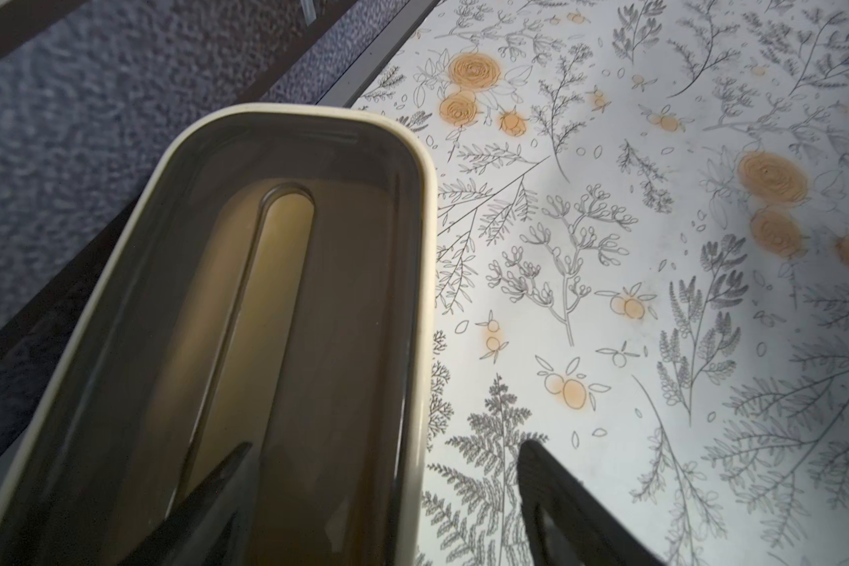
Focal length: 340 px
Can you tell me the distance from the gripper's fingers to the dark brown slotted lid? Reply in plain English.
0.059 m, roughly.
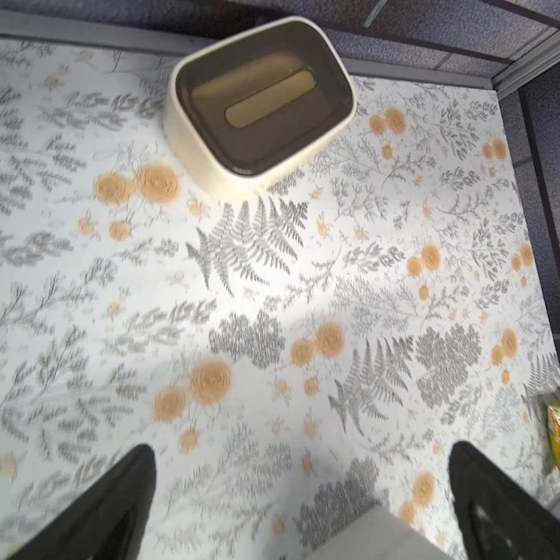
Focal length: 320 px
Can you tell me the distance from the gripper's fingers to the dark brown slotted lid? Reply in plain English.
0.311 m, roughly.
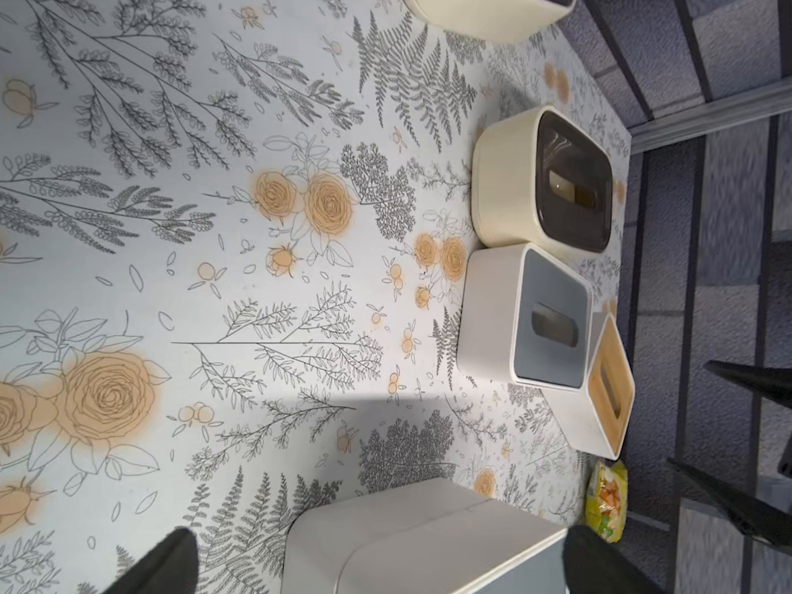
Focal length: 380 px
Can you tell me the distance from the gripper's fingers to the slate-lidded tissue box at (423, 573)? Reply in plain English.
0.130 m, roughly.
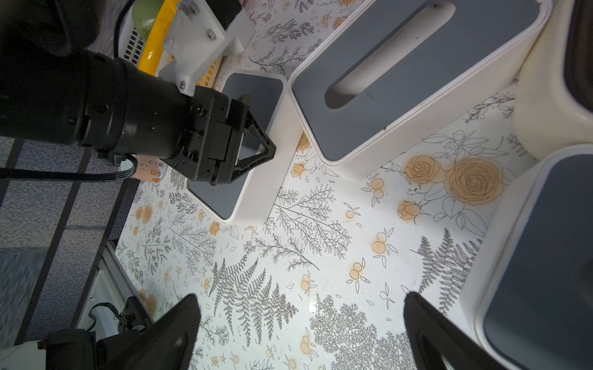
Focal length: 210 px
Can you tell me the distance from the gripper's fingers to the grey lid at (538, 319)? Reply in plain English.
0.127 m, roughly.
